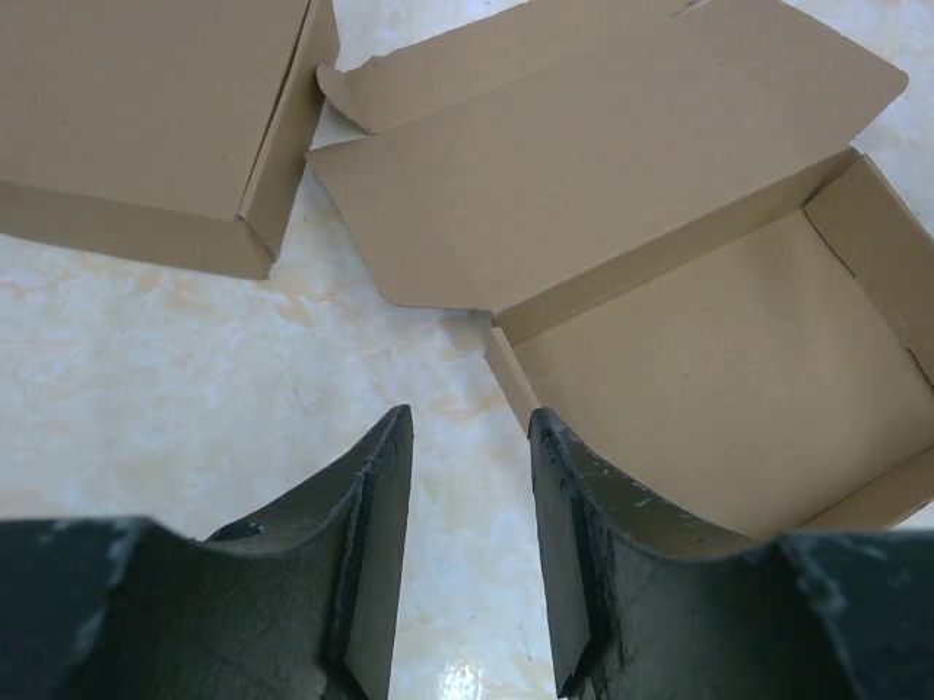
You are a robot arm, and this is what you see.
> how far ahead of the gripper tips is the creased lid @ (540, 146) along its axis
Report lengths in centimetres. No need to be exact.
26 centimetres from the fingertips.
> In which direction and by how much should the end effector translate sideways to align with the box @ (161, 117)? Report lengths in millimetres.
Roughly 187 millimetres left for the box @ (161, 117).
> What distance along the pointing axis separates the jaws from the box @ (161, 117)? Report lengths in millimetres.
234 millimetres more.
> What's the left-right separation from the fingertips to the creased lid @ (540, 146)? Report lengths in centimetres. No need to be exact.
Probably 4 centimetres right.
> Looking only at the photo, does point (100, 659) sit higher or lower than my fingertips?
Point (100, 659) is lower in the photo.
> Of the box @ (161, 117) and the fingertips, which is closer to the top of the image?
The box @ (161, 117) is nearer the top of the image than the fingertips.
